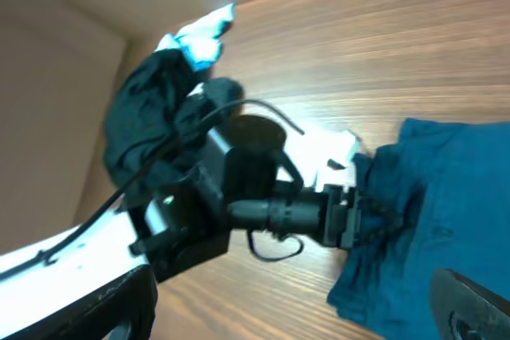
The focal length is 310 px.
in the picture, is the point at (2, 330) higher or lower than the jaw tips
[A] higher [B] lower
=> B
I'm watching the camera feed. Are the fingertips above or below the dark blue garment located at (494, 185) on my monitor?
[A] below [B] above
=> A
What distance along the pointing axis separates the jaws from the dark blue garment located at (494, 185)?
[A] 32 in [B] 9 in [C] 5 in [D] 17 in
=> B
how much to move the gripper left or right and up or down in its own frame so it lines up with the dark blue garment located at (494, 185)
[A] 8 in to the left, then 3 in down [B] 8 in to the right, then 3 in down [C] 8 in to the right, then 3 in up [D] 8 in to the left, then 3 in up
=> B
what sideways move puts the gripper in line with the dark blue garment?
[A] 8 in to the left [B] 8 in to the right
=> B
